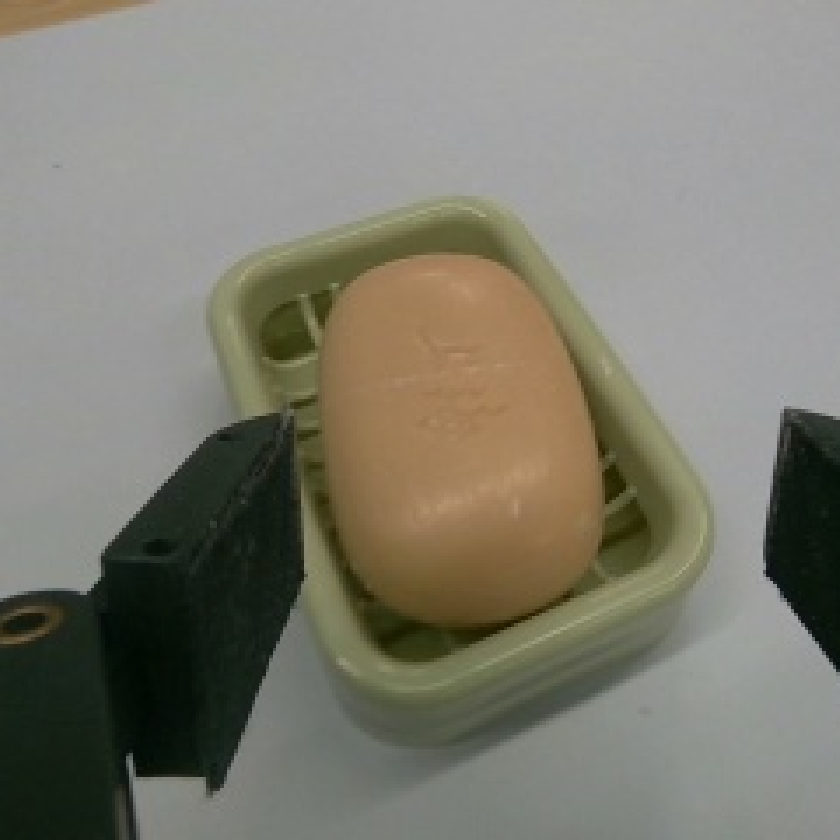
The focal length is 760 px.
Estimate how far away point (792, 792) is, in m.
0.155
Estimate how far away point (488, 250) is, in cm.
20.0
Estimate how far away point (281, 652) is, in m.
0.171
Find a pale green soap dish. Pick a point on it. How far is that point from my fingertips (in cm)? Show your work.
Where the fingertips would meet: at (520, 470), depth: about 11.4 cm
Pale green soap dish: at (425, 680), depth: about 13.8 cm
Ahead = object depth - fingertip depth = 13.8 - 11.4 = 2.4 cm
Right of the fingertips: about -1.5 cm
Down from the fingertips: about 4.0 cm
Distance = sqrt(ahead^2 + right^2 + down^2) = sqrt(2.4^2 + (-1.5)^2 + 4.0^2) = 4.9 cm
